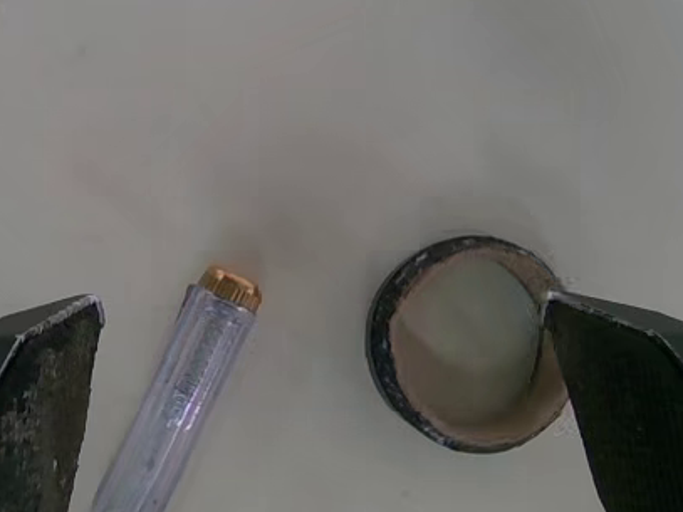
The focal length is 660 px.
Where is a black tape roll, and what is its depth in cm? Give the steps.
Position in the image: (386, 370)
Edge pixels: (456, 238), (471, 452)
Size in pixels = sqrt((471 - 456)^2 + (452 - 238)^2) = 215 px
Actual size: about 4.1 cm
Depth = focal length * actual size / size in pixels = 660 * 4.1 / 215 = 12.6 cm
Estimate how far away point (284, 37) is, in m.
0.129
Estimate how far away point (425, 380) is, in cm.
12.7
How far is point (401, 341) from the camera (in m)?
0.127
